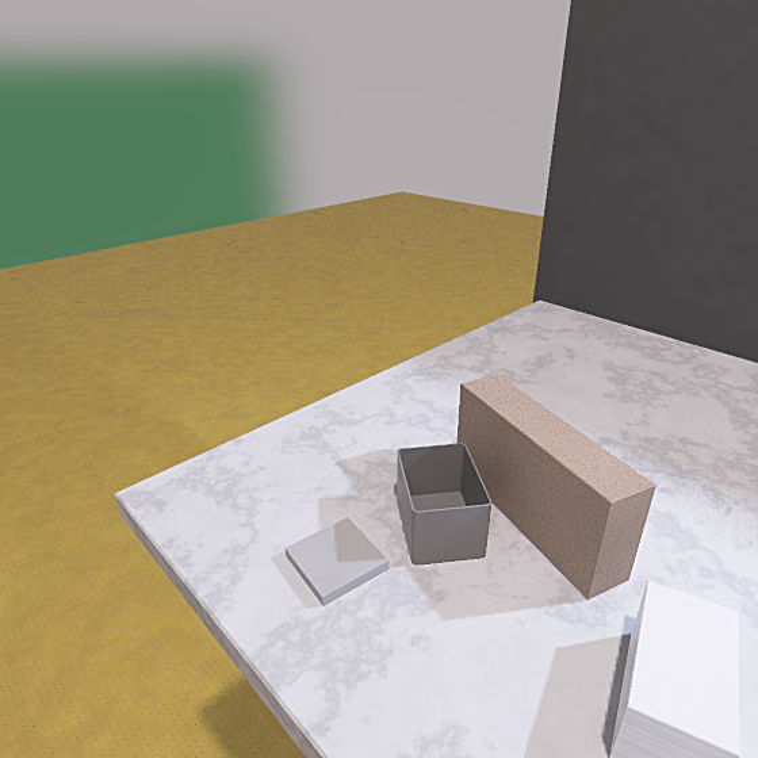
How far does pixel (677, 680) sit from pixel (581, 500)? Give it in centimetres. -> 12cm
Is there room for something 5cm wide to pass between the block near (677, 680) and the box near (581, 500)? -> no
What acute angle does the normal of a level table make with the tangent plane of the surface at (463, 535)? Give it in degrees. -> 0 deg
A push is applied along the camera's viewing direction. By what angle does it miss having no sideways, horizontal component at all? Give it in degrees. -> 61 deg
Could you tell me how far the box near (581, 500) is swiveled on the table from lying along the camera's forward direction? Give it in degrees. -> 25 deg
